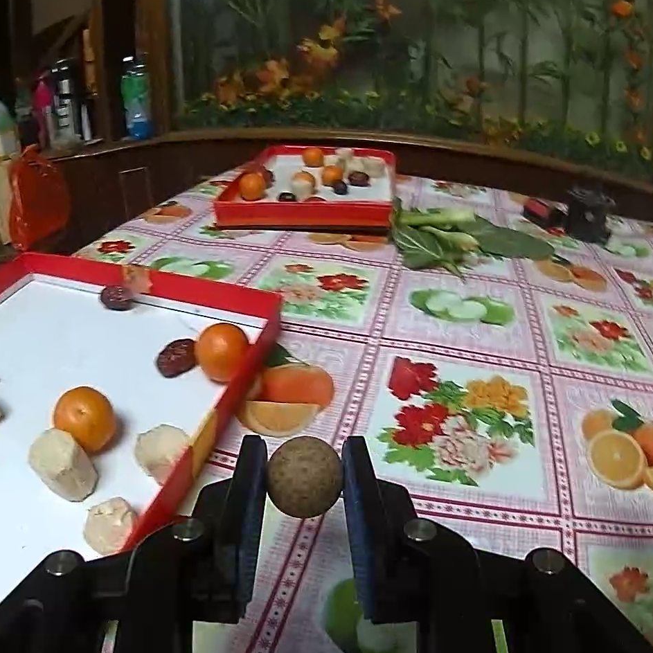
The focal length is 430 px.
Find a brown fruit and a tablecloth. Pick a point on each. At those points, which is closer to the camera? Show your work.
Brown fruit: pixel (305, 477), depth ~ 10.7 cm
Tablecloth: pixel (482, 354), depth ~ 27.4 cm
Depths: 10.7 < 27.4
Closer: brown fruit
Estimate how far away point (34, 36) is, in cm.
140.3
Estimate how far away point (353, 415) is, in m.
0.233
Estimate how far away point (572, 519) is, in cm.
16.5
